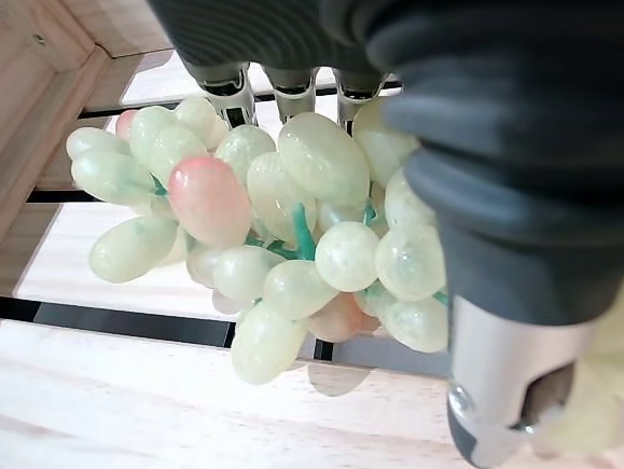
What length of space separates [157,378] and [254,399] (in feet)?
0.158

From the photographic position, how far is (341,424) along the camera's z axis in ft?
0.396

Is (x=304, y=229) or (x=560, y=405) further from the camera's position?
(x=304, y=229)

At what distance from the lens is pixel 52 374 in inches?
6.69

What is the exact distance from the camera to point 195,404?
0.475 feet

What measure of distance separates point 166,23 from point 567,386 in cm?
11.3

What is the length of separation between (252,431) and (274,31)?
5.43 inches

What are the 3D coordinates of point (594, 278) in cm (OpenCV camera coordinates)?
(4.4, 0.7, 5.0)

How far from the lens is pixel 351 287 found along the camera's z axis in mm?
103

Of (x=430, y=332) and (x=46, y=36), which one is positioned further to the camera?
(x=46, y=36)

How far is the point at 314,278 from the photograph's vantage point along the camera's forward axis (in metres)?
0.108

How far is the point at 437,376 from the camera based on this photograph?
4.91 inches

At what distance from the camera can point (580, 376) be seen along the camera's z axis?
3.85 inches

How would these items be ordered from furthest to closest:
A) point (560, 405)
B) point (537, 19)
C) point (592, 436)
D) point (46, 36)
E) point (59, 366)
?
point (46, 36)
point (59, 366)
point (592, 436)
point (560, 405)
point (537, 19)

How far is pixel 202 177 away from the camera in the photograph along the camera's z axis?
0.108m

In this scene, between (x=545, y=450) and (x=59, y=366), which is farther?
(x=59, y=366)

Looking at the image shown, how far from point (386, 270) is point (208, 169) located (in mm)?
64

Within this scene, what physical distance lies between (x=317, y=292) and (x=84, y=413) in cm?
13.0

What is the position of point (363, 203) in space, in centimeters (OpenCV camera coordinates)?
(1.7, -1.0, 11.1)

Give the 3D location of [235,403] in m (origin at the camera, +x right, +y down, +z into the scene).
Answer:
(-0.032, 0.071, 0.141)

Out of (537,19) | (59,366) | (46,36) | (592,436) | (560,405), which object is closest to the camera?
(537,19)

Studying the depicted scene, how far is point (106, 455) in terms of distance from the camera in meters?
0.143

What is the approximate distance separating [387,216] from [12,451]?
7.69 inches
